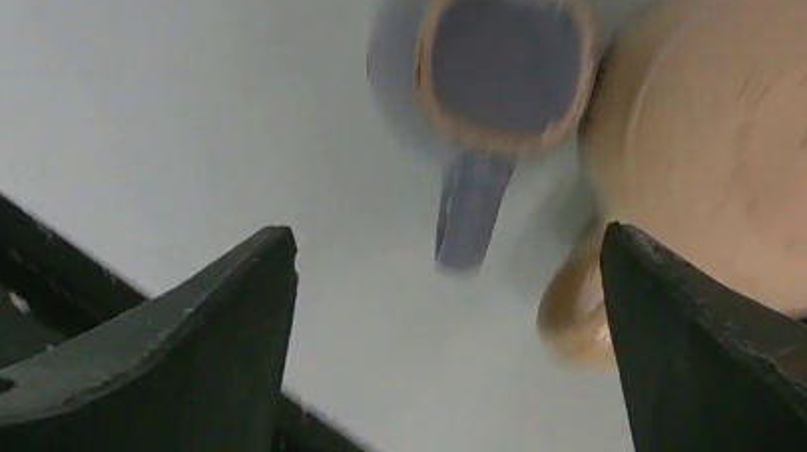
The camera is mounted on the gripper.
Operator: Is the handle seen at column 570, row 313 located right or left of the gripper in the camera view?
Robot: right
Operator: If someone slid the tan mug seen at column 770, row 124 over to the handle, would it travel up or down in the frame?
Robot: down
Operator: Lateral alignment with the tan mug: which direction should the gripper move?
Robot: right
